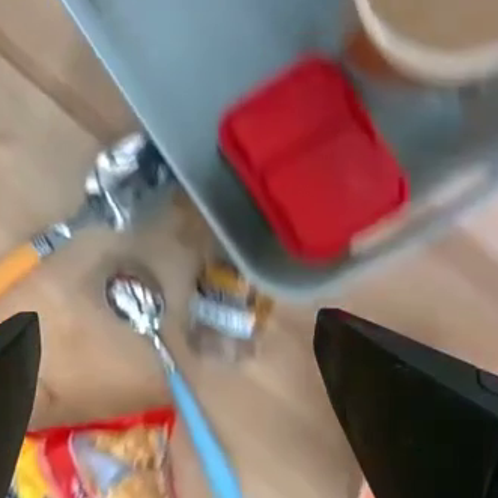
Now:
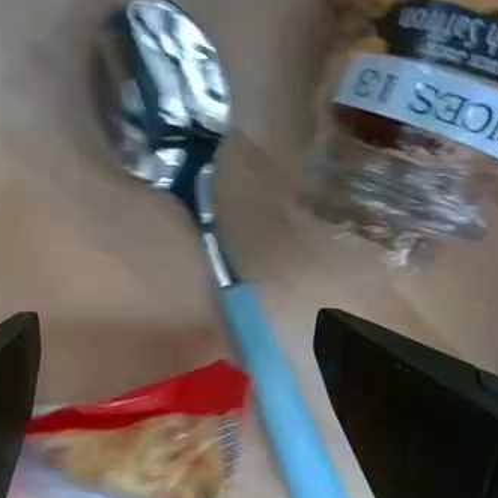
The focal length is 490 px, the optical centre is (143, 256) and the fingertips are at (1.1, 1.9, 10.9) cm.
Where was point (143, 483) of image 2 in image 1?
[126, 454]
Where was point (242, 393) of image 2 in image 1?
[173, 419]
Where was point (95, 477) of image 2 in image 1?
[107, 450]
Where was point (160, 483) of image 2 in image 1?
[133, 455]
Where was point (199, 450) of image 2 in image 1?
[150, 442]
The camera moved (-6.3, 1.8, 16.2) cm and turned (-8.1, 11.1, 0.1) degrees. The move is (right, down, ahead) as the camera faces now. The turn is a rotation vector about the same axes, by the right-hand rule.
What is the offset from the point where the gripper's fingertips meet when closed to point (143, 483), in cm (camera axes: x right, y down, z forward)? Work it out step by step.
In image 1: (126, 454)
Lens distortion: small
With the camera's turn undone = (126, 454) rotated by (8.1, -11.1, -0.1) degrees = (32, 381)
Disparity in x = 32 - 143 = -111 px
Pixels from centre = 32 - 143 = -111 px
Depth = (focal length * move right - pixels from centre * move ahead) / disparity = (490 * (-6.3) - (-111) * 16.2) / (-111) = (-3087 - (-1798.2)) / (-111) = -1288.8 / (-111) = 11.6 cm
Right of the camera = (x - centre x) * depth / focal length = (143 - 143) * 11.6 / 490 = 0.0 cm
Down from the camera = (y - centre y) * depth / focal length = (483 - 256) * 11.6 / 490 = 5.4 cm
From the fingertips = (right, down, depth) - fingertips = (0.0, 5.4, 11.6) - (1.1, 1.9, 10.9) = (-1.1, 3.5, 0.7) cm
Between the fingers? no
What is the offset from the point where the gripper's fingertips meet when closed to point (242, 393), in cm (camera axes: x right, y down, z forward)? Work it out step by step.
In image 1: (173, 419)
Lens distortion: small
With the camera's turn undone = (173, 419) rotated by (8.1, -11.1, -0.1) degrees = (78, 346)
Disparity in x = 78 - 242 = -164 px
Pixels from centre = 78 - 143 = -65 px
Depth = (focal length * move right - pixels from centre * move ahead) / disparity = (490 * (-6.3) - (-65) * 16.2) / (-164) = (-3087 - (-1053)) / (-164) = -2034 / (-164) = 12.4 cm
Right of the camera = (x - centre x) * depth / focal length = (242 - 143) * 12.4 / 490 = 2.5 cm
Down from the camera = (y - centre y) * depth / focal length = (393 - 256) * 12.4 / 490 = 3.5 cm
From the fingertips = (right, down, depth) - fingertips = (2.5, 3.5, 12.4) - (1.1, 1.9, 10.9) = (1.4, 1.6, 1.5) cm
Between the fingers? no
